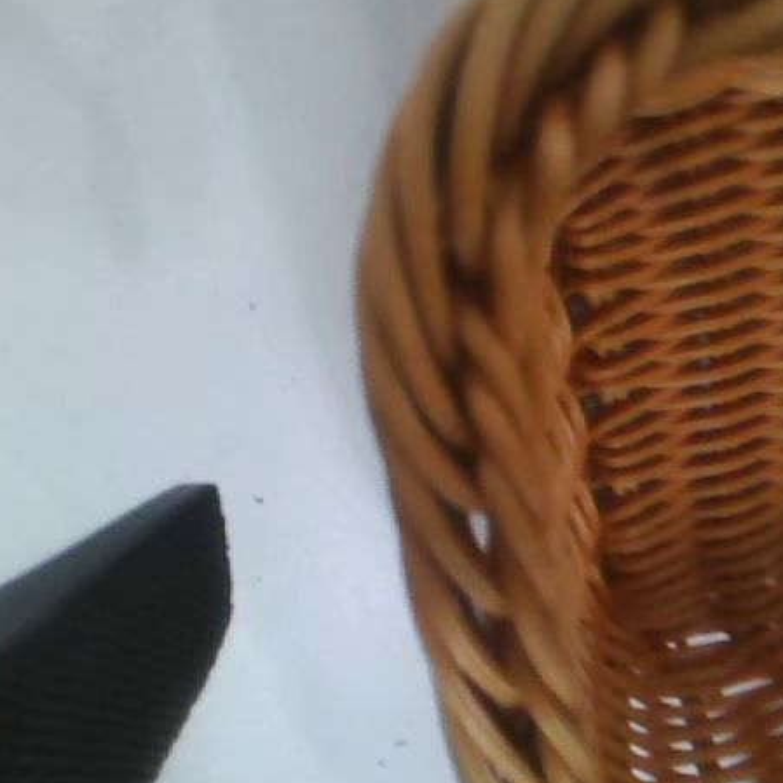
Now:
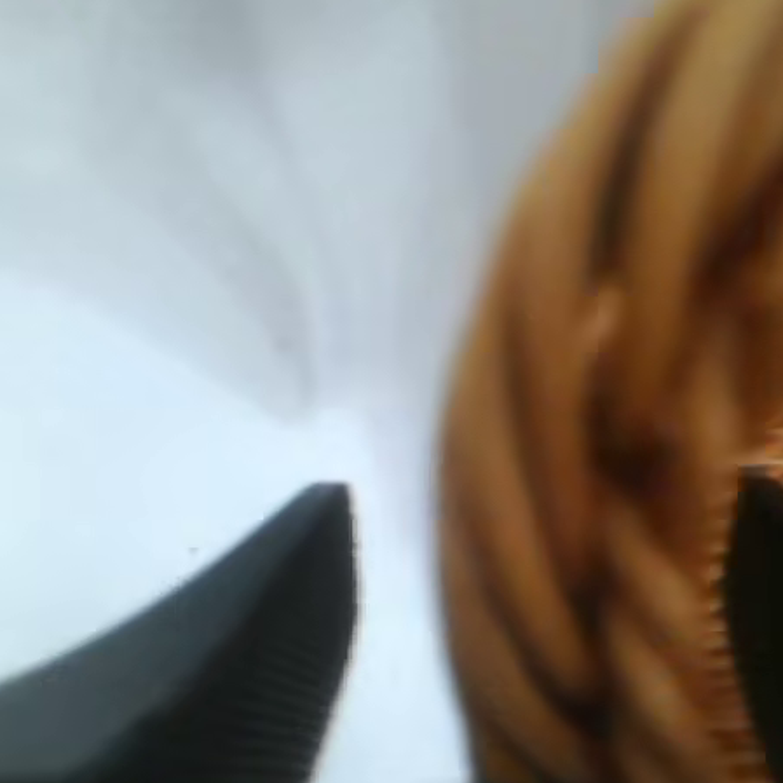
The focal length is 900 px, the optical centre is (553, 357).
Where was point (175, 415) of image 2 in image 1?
[156, 369]
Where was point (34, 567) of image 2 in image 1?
[41, 508]
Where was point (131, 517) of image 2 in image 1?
[123, 459]
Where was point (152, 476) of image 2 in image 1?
[139, 423]
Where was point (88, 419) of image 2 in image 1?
[82, 374]
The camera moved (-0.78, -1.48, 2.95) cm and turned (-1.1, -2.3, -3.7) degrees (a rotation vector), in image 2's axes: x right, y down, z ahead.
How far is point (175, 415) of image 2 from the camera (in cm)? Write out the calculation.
In image 1: (156, 369)
Lens distortion: small
Without the rotation = (156, 369) rotated by (1.1, 2.3, 3.7) degrees = (199, 328)
Shift in y = 328 - 415 = -87 px
Pixels from centre = 328 - 357 = -29 px
Depth = (focal length · move down - pixels from centre · move ahead) / shift = (900 · (-1.48) - (-29) · 2.95) / (-87) = (-1332 - (-85.55)) / (-87) = -1246.45 / (-87) = 14.3 cm
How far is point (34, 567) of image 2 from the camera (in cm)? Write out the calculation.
In image 1: (41, 508)
Lens distortion: small
Without the rotation = (41, 508) rotated by (1.1, 2.3, 3.7) degrees = (81, 456)
Shift in y = 456 - 567 = -111 px
Pixels from centre = 456 - 357 = 99 px
Depth = (focal length · move down - pixels from centre · move ahead) / shift = (900 · (-1.48) - 99 · 2.95) / (-111) = (-1332 - 292.05) / (-111) = -1624.05 / (-111) = 14.6 cm
